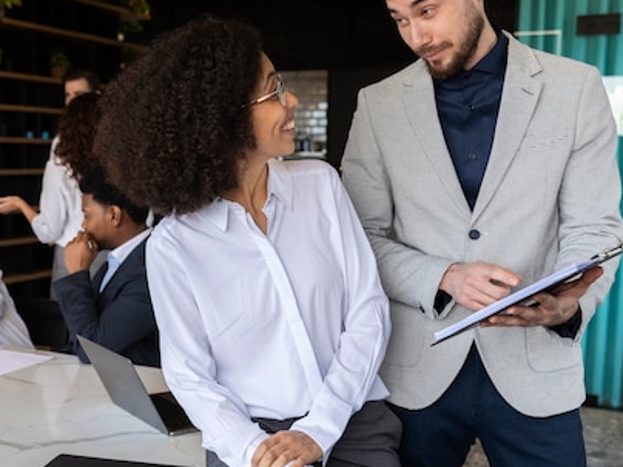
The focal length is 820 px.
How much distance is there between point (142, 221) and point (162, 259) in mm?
1107

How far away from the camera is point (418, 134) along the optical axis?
5.56 feet

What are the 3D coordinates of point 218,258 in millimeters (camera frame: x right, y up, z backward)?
(-164, -43, -1440)

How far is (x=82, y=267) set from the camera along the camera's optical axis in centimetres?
249

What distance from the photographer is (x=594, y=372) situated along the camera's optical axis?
469 centimetres

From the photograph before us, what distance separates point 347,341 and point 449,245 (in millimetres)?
321

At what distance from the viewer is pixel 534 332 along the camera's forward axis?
5.45 ft

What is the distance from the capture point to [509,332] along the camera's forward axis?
1.66m

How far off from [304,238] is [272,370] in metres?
0.25

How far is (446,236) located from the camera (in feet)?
5.47

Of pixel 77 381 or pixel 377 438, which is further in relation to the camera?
pixel 77 381

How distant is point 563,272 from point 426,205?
42cm

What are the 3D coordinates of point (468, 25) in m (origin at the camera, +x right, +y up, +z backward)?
(0.31, 0.41, -1.64)

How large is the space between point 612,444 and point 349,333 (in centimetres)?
306

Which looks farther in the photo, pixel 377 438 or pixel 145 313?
pixel 145 313

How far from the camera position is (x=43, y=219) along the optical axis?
3994 mm

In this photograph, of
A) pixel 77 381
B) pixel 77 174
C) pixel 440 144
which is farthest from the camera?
pixel 77 174

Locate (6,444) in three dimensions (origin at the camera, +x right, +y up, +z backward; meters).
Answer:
(-0.63, -0.44, -1.67)

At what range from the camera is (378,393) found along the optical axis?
1.57 m

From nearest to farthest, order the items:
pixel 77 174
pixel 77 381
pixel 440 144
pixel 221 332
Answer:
pixel 221 332 < pixel 440 144 < pixel 77 381 < pixel 77 174

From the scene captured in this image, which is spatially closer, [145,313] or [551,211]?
[551,211]

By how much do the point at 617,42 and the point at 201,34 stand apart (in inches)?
143

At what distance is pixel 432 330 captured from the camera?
1673 millimetres
